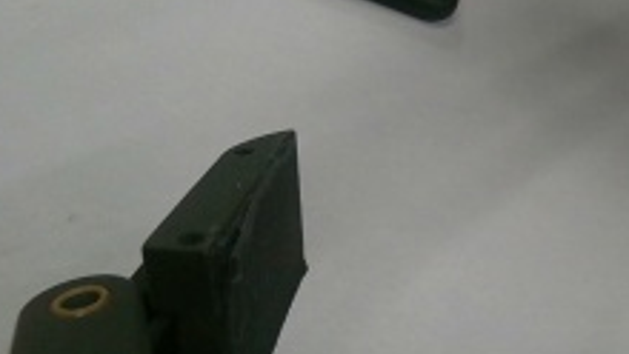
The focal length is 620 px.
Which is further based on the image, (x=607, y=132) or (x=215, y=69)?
(x=607, y=132)

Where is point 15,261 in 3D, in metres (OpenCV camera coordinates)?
(-0.067, 0.019, 0.156)

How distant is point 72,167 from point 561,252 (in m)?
0.152

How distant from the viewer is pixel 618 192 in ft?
0.749

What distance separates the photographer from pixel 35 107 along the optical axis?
17.6cm

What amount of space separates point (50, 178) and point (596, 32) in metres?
0.235

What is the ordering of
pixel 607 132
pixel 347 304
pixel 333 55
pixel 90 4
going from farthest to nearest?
pixel 607 132, pixel 333 55, pixel 90 4, pixel 347 304

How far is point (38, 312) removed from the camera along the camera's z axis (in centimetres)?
7.2

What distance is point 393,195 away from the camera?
195 mm

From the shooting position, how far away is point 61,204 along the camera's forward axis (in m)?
0.165

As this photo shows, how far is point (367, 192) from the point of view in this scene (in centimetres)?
19.3

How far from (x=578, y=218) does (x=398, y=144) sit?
74mm

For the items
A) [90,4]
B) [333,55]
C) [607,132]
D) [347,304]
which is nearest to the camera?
[347,304]

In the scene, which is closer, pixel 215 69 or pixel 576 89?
pixel 215 69

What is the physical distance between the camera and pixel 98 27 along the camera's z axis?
19.3 cm

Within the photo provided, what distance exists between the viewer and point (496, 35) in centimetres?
25.0

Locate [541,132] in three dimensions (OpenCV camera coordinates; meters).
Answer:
(0.088, -0.017, 0.230)

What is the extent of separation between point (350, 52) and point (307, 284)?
88 mm

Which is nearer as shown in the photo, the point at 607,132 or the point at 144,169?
the point at 144,169

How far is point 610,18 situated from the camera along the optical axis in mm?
285

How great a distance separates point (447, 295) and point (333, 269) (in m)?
0.036

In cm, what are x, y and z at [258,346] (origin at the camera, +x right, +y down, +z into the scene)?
(-0.7, 2.2, 8.3)

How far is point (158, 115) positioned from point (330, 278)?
6.7 centimetres
